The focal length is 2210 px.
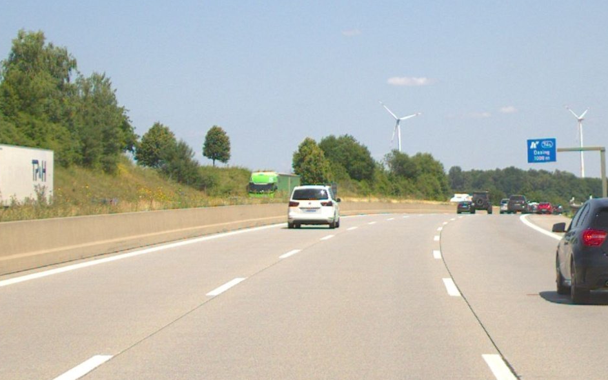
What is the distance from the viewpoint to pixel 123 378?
1746 centimetres

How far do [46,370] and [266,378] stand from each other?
193 centimetres

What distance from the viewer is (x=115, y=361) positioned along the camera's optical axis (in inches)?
758

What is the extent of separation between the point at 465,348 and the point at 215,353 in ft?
8.20

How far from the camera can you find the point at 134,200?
187 feet

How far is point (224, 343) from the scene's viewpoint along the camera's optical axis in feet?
70.0

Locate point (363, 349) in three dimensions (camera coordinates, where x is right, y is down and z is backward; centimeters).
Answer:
(55, 147, -2054)

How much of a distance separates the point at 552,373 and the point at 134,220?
3619 cm

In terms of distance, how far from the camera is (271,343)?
21377mm

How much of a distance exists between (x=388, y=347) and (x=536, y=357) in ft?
6.08

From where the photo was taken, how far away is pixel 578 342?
71.1 ft

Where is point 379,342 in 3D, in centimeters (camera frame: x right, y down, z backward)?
(73, 148, -2152)

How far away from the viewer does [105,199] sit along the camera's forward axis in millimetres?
54155

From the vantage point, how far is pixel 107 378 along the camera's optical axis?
685 inches

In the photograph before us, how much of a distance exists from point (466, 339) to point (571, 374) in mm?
4175

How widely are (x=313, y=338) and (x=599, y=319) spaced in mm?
4556

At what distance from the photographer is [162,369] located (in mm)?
18428

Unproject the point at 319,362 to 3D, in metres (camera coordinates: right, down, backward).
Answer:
(0.13, 1.48, -19.18)
